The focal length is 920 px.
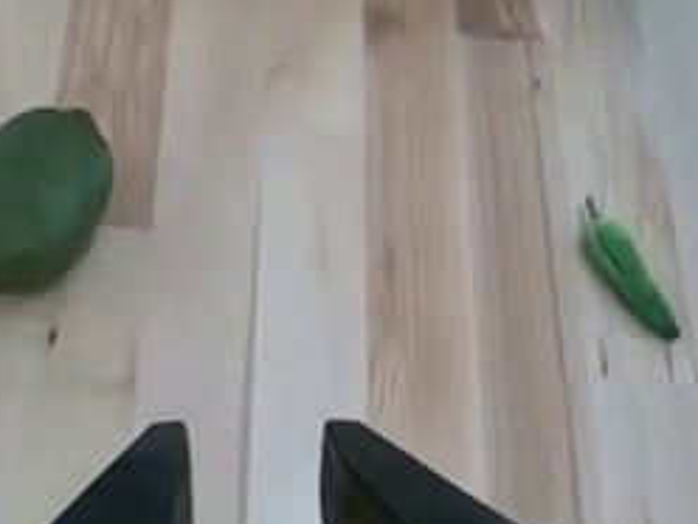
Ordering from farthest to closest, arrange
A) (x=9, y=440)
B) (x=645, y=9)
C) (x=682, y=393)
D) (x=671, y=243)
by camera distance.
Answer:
(x=645, y=9) > (x=671, y=243) > (x=682, y=393) > (x=9, y=440)

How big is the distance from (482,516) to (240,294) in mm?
285

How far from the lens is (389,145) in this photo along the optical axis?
408mm

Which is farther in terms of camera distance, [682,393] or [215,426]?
[682,393]

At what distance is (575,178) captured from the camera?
41.9 cm

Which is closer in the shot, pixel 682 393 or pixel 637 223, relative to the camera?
pixel 682 393

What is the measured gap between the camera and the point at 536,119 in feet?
1.410

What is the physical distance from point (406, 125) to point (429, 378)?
0.384 ft

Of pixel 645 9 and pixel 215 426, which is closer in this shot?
pixel 215 426

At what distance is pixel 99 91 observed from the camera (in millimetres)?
390

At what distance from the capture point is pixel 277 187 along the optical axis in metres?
0.386

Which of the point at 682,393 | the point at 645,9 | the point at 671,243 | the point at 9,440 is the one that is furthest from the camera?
the point at 645,9

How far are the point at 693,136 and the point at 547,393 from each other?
0.148 meters

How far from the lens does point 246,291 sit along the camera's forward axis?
362 mm

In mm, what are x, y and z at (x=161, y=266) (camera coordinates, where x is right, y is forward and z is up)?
(-75, 359, -2)

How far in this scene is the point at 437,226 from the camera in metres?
0.394

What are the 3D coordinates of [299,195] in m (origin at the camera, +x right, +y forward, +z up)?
(-0.022, 0.387, 0.027)

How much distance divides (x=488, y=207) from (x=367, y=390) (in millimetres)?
100

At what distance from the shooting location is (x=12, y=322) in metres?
0.334

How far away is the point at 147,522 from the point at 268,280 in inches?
11.51

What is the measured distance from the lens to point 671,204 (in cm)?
42.3

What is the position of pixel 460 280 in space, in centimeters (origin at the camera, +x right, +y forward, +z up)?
(4.3, 38.4, -0.8)

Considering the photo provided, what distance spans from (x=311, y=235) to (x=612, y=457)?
142 millimetres
